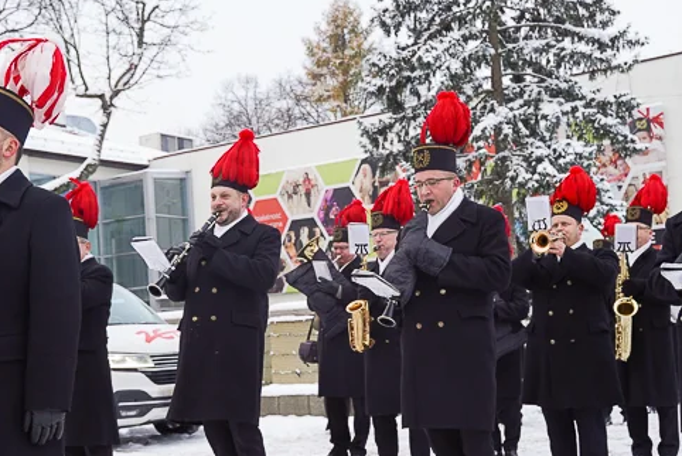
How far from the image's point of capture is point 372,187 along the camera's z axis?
27.8m

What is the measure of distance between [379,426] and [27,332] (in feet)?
16.5

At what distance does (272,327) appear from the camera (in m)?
19.3

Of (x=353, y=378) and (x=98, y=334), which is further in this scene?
(x=353, y=378)

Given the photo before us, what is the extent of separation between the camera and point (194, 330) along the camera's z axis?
6.78m

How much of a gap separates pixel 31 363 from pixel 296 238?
2568 cm

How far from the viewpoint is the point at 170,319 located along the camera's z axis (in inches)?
1002

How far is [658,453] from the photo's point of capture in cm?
983

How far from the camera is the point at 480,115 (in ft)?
68.3

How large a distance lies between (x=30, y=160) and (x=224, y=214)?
29446 millimetres

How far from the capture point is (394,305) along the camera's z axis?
6.40m

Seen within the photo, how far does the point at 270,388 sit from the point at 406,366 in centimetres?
1092

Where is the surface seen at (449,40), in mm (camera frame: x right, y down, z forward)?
(1972, -3407, 20493)

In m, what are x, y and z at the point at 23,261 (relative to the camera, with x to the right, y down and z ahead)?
(-1.18, 0.12, 4.09)

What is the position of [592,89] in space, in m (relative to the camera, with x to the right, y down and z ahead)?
(4.69, -2.57, 20.95)

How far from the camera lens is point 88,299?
24.6ft

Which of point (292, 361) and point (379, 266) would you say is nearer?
point (379, 266)

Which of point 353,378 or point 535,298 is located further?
point 353,378

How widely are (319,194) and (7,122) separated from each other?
25.0 m

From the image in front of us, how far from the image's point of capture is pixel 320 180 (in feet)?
95.9

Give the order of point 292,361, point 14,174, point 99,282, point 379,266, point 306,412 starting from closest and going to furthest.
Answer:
1. point 14,174
2. point 99,282
3. point 379,266
4. point 306,412
5. point 292,361

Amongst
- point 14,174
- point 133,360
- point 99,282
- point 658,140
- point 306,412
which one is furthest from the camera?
point 658,140

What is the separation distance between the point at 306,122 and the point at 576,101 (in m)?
25.9
